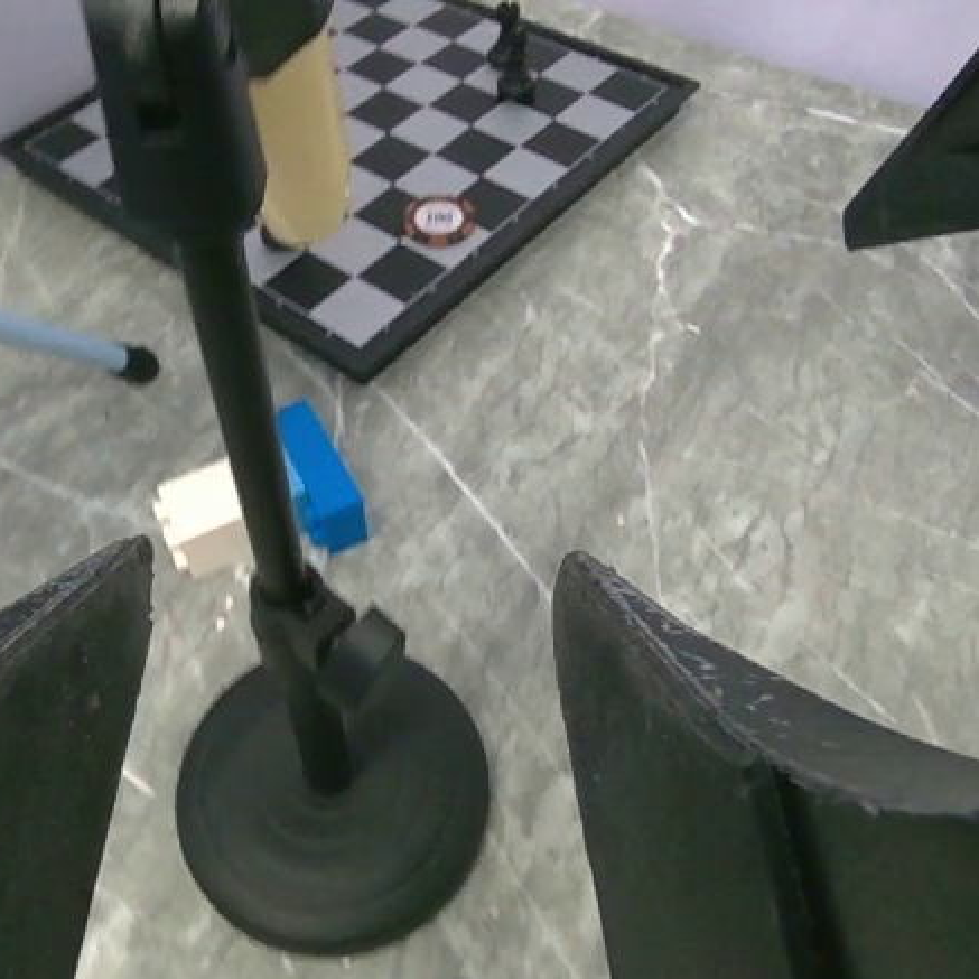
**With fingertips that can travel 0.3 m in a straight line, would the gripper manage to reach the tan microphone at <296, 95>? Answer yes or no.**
yes

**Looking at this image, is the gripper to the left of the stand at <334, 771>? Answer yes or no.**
no

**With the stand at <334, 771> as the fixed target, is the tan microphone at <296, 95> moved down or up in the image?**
down

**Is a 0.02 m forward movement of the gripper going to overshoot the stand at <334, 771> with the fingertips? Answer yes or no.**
no

